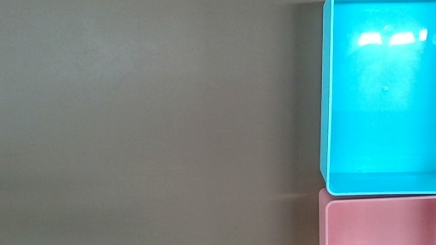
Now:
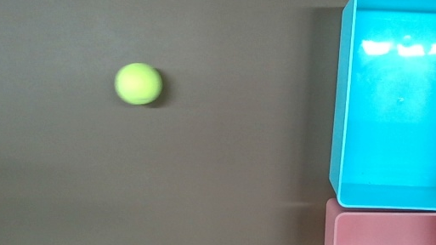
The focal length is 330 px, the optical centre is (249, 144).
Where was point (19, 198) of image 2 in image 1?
[22, 204]
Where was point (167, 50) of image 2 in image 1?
[155, 53]
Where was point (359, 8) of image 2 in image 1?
[338, 2]
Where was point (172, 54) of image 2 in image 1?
[161, 57]
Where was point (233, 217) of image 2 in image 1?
[229, 211]
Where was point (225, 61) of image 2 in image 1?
[212, 61]
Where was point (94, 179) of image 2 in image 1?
[93, 182]
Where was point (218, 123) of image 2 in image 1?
[209, 121]
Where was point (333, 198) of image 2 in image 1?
[324, 188]
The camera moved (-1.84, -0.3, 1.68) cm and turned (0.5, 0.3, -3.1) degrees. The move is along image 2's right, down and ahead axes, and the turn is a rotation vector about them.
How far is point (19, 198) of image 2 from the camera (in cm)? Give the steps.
Match in image 1: (22, 204)
Lens distortion: small
Corrected for the turn = (22, 204) rotated by (-0.5, -0.3, 3.1) degrees = (16, 195)
Disparity in x = 16 - 19 = -3 px, too small to triangulate
Depth by eye ≈ 59.4 cm
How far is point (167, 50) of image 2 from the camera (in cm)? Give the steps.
Match in image 1: (155, 53)
Lens distortion: small
Corrected for the turn = (155, 53) rotated by (-0.5, -0.3, 3.1) degrees = (158, 51)
Disparity in x = 158 - 167 = -9 px, too small to triangulate
Depth by eye ≈ 55.5 cm
